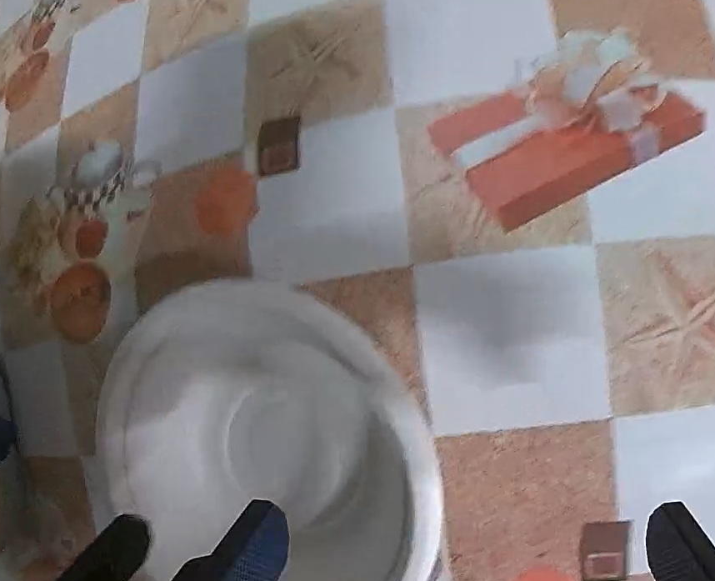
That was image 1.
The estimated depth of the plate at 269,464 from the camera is 184 millimeters.
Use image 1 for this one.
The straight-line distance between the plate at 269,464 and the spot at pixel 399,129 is 130 millimeters.
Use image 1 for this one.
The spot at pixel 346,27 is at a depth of 186 millimeters.
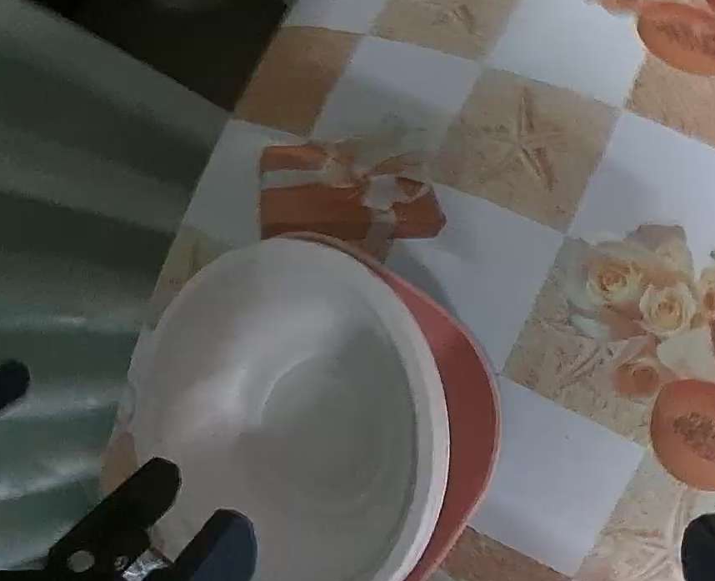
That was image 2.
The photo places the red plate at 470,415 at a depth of 147 millimeters.
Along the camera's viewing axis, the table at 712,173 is 154 millimeters out.
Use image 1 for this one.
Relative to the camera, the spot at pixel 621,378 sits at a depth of 150 millimeters.
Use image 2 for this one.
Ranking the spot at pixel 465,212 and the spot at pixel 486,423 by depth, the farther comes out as the spot at pixel 465,212.
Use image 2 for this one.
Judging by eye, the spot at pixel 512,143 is 188 millimeters from the camera.
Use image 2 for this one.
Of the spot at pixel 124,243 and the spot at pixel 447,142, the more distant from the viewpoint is the spot at pixel 124,243.
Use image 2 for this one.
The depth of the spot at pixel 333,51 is 229 millimeters.
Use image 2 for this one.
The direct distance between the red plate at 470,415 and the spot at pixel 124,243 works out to 513 millimeters.
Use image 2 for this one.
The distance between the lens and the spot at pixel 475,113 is 196 millimeters.
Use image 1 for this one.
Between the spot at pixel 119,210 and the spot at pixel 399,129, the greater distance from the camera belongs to the spot at pixel 119,210.
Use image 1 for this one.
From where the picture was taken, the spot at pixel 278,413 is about 182 millimeters away.
